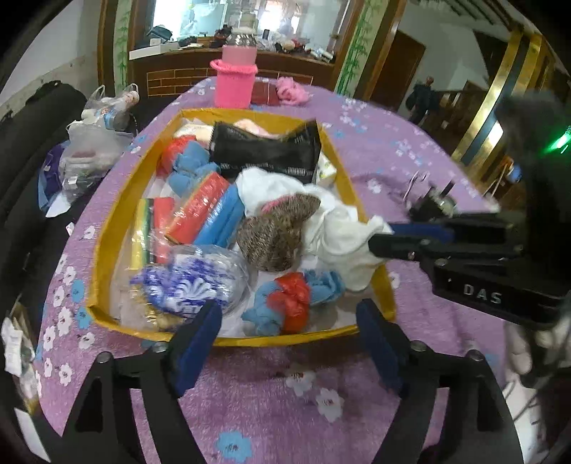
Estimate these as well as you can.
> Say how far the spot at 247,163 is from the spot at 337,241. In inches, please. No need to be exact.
5 inches
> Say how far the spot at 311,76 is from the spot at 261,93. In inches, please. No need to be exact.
31 inches
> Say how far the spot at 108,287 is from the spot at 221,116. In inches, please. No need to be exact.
11 inches
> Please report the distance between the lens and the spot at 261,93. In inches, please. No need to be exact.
17 inches
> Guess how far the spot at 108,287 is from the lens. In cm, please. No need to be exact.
13 centimeters
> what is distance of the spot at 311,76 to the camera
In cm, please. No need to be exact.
96 centimeters
